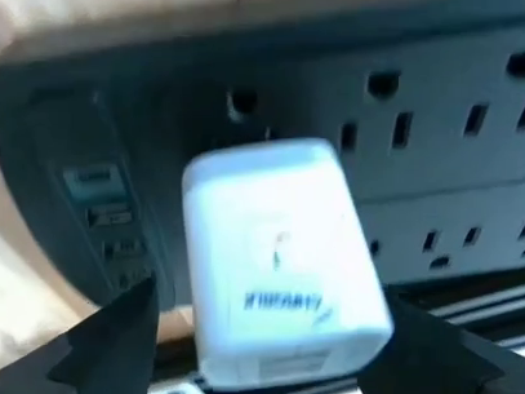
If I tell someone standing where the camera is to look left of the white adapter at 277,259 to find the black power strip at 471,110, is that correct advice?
no
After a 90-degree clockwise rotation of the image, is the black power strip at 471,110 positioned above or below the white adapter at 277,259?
below
